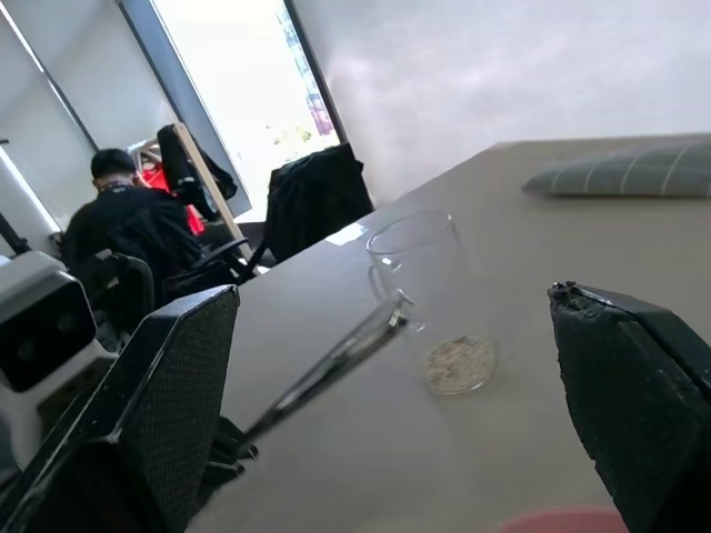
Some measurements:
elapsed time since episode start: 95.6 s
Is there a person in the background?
Yes, seated at the left.
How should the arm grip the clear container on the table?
Close slowly around its sides with light force and keep it upright so it doesn't crack or spill.
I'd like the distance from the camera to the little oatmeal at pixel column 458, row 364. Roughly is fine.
about 35 cm
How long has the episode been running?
It's been running for 95.6 s.
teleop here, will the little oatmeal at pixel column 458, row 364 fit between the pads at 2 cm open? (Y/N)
N
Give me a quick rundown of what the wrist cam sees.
Two black gripper jaws frame a light tabletop with a clear glass holding some pale flakes, and a shiny metal utensil reaches toward it from the left. A grey-green cloth item with pale lines lies at the upper right, and part of something pink shows at the bottom edge. In the background a person with dark hair sits near a bright window, with dark jackets hung nearby.
